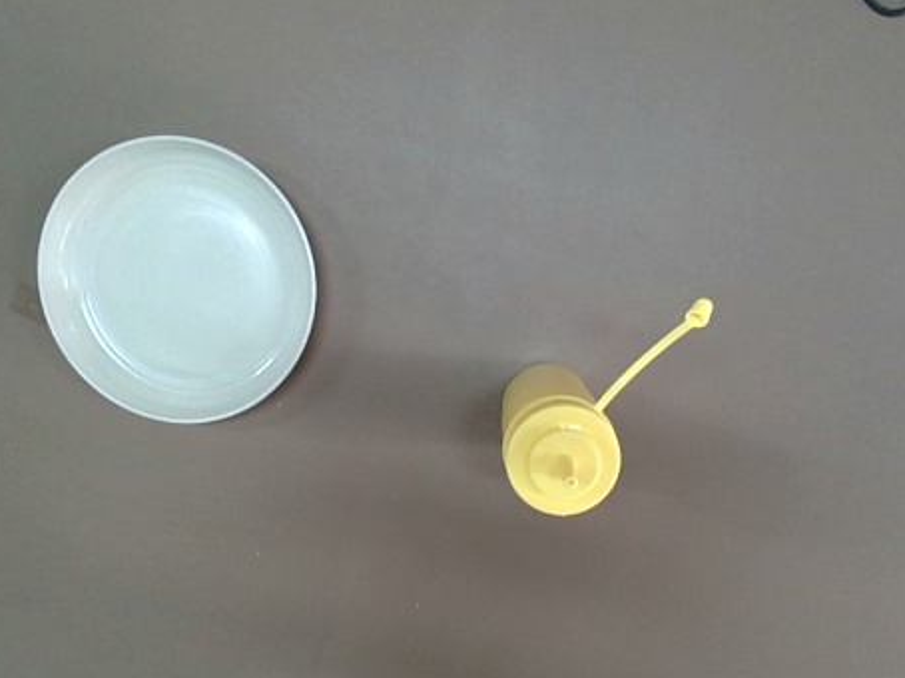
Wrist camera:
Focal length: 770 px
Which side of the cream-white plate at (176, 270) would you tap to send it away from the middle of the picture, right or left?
right
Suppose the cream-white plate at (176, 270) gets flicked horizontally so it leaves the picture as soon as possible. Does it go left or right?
left
